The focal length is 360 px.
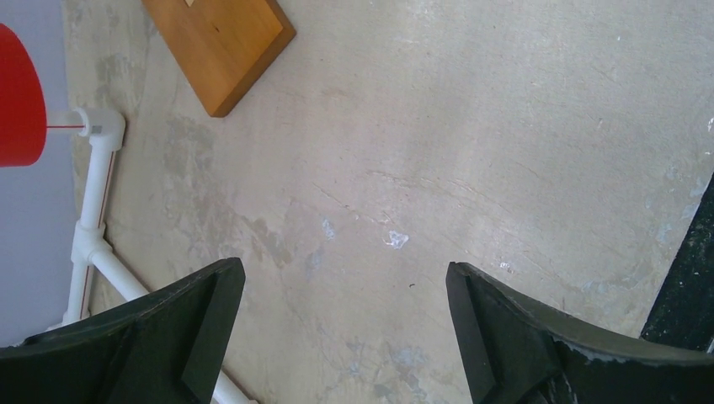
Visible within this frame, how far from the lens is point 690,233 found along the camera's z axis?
0.217m

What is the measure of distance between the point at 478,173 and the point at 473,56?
3.26 inches

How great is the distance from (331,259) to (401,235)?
77 millimetres

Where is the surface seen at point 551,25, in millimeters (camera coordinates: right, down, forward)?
(121, -115, 229)

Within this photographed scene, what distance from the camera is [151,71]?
1.354ft

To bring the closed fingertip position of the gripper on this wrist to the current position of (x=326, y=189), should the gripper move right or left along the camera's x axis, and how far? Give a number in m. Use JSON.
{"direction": "left", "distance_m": 0.025}

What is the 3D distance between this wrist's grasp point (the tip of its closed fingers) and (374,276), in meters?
0.182

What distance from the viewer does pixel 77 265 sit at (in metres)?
0.515

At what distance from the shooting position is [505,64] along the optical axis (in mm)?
245

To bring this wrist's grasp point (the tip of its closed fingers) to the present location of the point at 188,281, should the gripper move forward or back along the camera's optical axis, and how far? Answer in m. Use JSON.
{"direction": "back", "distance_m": 0.036}

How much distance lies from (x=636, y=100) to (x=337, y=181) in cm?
22.1

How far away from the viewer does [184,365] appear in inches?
3.91

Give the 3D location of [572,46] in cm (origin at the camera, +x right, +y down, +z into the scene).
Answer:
(13.3, -10.0, 22.6)

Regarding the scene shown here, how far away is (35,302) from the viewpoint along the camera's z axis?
542 mm

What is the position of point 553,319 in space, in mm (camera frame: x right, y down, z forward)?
(45, 27, 85)

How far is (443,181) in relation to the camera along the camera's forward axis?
0.280 meters

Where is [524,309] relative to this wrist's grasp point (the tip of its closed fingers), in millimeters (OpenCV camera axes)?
(49, 2, -57)

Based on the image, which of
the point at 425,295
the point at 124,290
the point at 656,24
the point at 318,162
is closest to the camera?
the point at 656,24

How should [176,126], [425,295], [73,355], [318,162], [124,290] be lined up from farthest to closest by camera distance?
[124,290]
[176,126]
[318,162]
[425,295]
[73,355]

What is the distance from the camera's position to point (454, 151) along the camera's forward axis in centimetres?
27.2

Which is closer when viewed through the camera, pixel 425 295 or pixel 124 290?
pixel 425 295

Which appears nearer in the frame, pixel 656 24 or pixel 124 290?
pixel 656 24

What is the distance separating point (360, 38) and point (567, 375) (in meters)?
0.281

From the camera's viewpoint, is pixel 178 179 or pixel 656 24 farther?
pixel 178 179

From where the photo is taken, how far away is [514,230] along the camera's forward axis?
0.263 meters

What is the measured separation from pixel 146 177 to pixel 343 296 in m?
0.303

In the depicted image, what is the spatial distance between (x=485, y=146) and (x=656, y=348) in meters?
0.209
